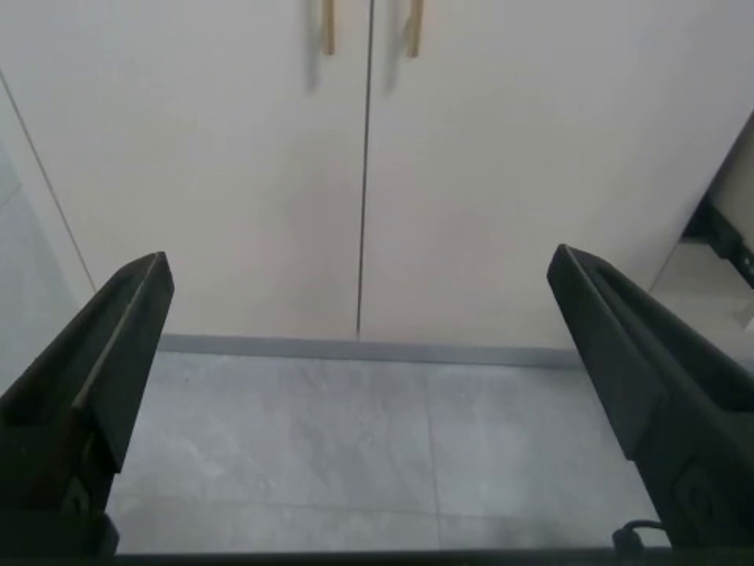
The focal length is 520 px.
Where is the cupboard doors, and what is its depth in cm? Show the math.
Position in the image: (358, 142)
Edges: (43, 169), (363, 169)
Span in pixels = 363 - 43 = 320 px
True span ≈ 40.8 cm
Depth = focal length × true span / span in pixels = 520 × 40.8 / 320 = 66.3 cm
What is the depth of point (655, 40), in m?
0.50
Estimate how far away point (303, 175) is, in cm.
64.0
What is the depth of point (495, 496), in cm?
79.5
